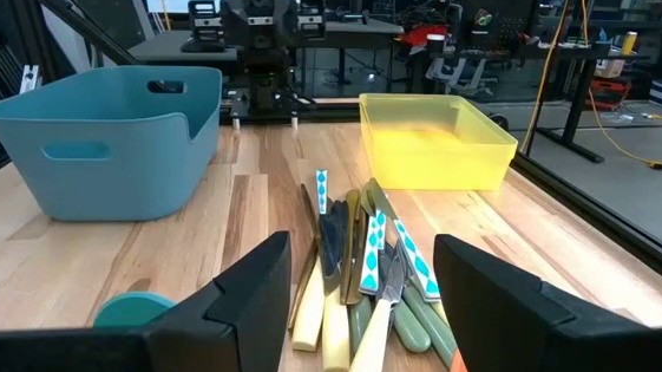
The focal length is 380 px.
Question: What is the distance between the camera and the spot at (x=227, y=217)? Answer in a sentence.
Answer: The camera is separated from the spot at (x=227, y=217) by 0.425 m.

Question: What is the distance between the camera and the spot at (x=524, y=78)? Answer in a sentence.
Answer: The camera is separated from the spot at (x=524, y=78) by 3.739 m.

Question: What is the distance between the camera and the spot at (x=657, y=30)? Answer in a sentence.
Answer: The camera is separated from the spot at (x=657, y=30) by 4.289 m.

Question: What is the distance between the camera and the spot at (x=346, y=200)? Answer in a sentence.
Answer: The camera is separated from the spot at (x=346, y=200) by 0.449 m.

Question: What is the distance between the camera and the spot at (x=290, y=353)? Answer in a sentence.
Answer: The camera is separated from the spot at (x=290, y=353) by 0.265 m.

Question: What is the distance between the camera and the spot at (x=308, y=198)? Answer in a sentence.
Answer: The camera is separated from the spot at (x=308, y=198) by 0.464 m.

